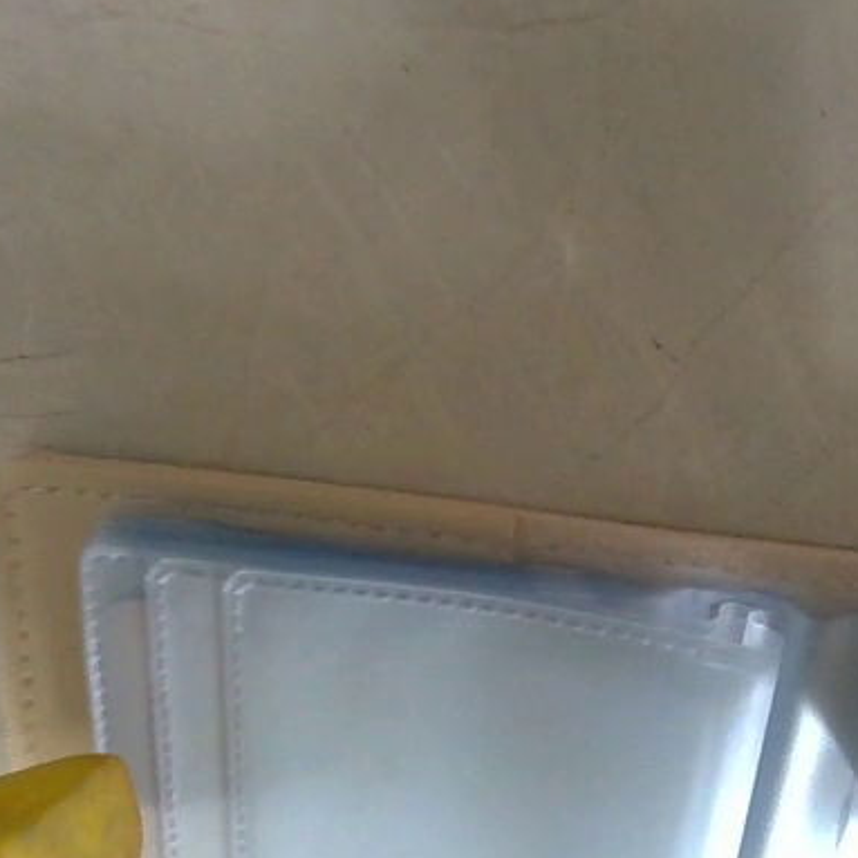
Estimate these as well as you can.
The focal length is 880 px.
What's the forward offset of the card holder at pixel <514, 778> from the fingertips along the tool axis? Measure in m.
0.008 m
